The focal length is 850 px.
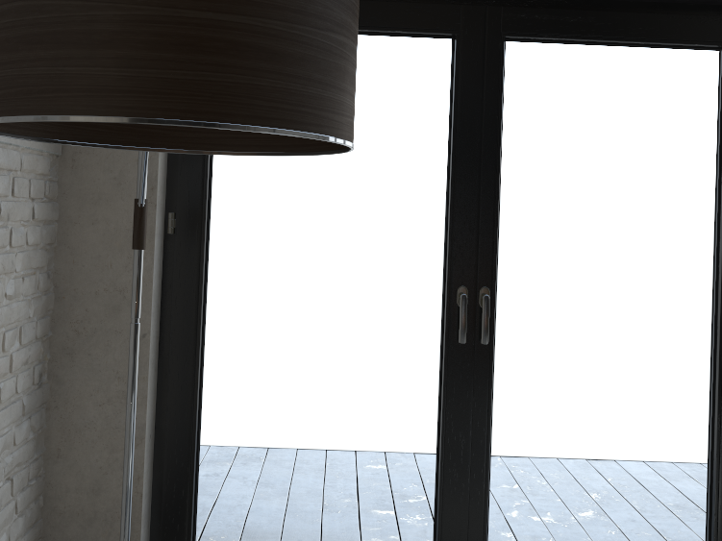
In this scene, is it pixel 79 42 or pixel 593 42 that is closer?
pixel 79 42

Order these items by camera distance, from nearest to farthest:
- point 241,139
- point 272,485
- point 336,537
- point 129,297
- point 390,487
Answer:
point 241,139 → point 129,297 → point 336,537 → point 272,485 → point 390,487

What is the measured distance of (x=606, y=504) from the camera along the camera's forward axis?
4908 millimetres

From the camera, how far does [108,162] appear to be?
2936 millimetres

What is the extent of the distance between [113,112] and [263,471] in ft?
14.6

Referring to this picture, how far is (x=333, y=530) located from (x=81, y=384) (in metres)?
1.81

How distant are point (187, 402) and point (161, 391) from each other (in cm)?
10

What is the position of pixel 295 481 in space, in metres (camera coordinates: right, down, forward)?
(-0.38, 1.21, 5.06)

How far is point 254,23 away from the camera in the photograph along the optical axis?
1.05m

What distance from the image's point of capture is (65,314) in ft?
9.75

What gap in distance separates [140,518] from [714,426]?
6.83ft

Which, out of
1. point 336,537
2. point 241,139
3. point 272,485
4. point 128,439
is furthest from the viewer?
point 272,485

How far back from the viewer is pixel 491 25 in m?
3.06

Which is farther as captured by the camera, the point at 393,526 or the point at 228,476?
the point at 228,476

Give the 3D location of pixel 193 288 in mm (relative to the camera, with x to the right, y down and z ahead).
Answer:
(-607, 64, 3105)

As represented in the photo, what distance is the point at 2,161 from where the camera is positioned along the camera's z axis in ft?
7.95

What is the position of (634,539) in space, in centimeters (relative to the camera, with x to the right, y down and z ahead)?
(136, 133, 439)

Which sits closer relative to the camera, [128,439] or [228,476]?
[128,439]

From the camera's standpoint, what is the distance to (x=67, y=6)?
1.02m

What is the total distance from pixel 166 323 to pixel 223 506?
1.80 meters

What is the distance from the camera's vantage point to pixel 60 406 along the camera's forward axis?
2989mm

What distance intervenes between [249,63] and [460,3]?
2.20 meters

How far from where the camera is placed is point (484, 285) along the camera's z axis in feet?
10.3
